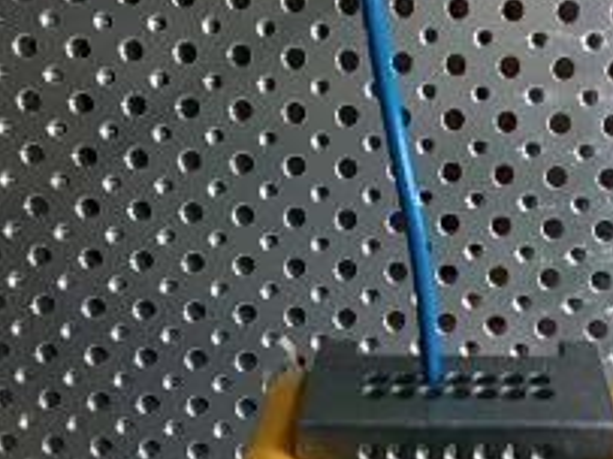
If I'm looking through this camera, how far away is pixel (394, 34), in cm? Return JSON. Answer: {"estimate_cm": 33.7}
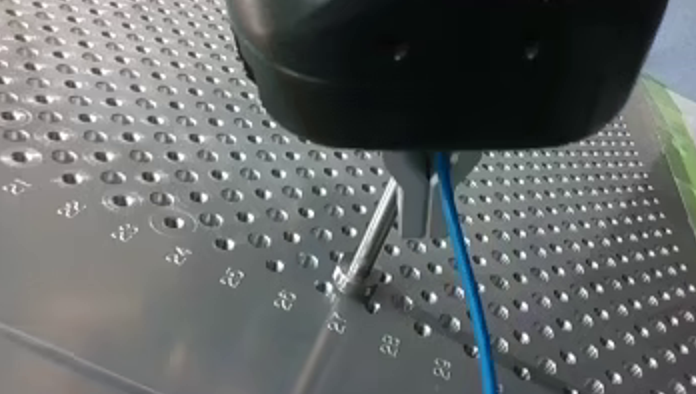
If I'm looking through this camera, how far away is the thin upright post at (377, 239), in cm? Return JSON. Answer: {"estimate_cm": 21.8}
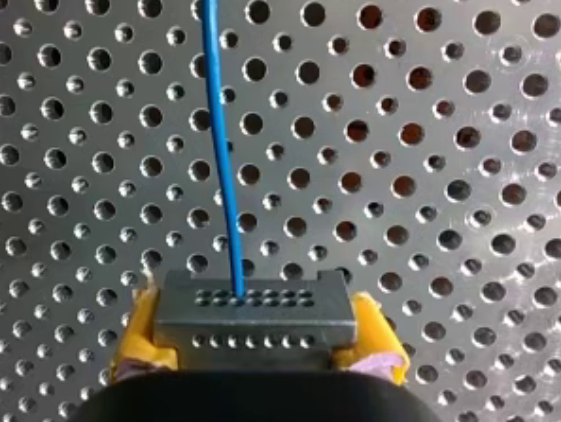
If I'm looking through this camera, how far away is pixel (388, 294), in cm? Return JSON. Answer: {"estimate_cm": 23.6}
